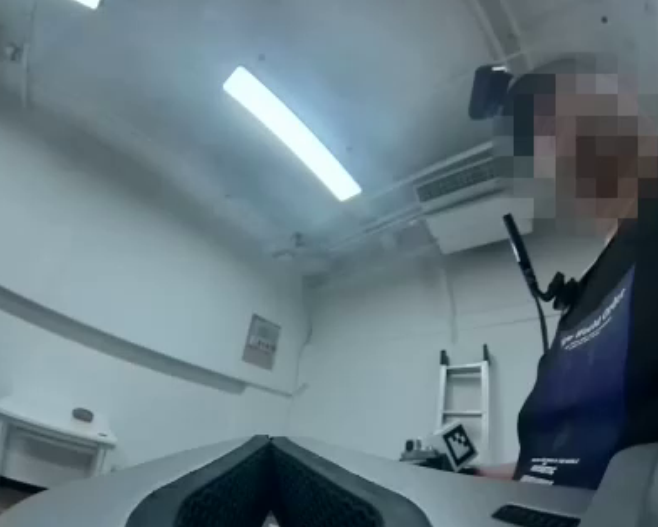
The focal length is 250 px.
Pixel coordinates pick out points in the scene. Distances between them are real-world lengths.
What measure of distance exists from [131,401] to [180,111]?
2935mm

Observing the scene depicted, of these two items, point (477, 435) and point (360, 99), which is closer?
point (477, 435)

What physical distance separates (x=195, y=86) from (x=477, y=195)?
8.493 ft

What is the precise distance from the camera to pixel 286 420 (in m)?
2.61

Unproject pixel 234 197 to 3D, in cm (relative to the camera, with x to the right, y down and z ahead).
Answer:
(-105.4, -79.7, 279.3)

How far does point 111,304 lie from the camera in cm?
169.5

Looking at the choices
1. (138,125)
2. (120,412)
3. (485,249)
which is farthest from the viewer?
(485,249)

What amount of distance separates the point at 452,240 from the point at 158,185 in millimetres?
3086

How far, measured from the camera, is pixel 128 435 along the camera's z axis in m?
1.55

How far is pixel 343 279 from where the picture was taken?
11.331ft

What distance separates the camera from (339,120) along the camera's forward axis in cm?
221.6

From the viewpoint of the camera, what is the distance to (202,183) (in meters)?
2.62

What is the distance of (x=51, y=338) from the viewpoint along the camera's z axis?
4.079 feet

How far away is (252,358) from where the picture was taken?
3003mm

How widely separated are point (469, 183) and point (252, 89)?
1.78m

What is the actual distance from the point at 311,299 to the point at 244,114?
94.94 inches

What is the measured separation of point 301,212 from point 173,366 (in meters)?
2.30

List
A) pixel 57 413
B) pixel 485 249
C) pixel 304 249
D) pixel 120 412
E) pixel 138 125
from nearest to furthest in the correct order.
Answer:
pixel 57 413, pixel 120 412, pixel 138 125, pixel 485 249, pixel 304 249

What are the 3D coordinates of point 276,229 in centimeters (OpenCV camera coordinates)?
(-65.5, -45.0, 320.6)

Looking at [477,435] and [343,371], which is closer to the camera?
[477,435]

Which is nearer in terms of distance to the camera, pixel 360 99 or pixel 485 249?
pixel 360 99

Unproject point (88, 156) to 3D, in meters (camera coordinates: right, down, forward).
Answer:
(-2.181, -1.169, 1.714)

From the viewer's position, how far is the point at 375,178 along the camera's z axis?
267.3 cm
